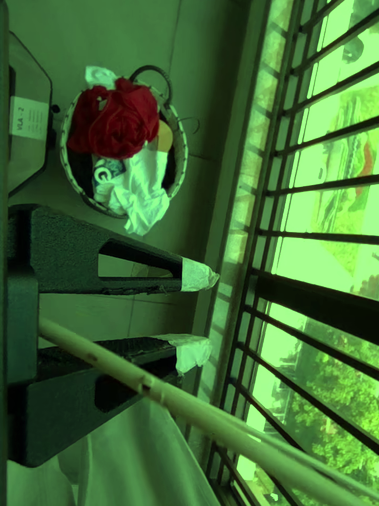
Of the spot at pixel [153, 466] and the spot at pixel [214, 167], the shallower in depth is the spot at pixel [153, 466].
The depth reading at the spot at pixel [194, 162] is 138 cm.
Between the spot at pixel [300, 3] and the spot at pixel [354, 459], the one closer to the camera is the spot at pixel [354, 459].
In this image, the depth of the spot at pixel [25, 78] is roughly 98 cm.
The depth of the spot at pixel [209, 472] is 113 cm.
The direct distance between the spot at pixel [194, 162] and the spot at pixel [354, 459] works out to 110 cm.
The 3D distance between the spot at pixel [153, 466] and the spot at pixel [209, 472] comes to 73 cm.
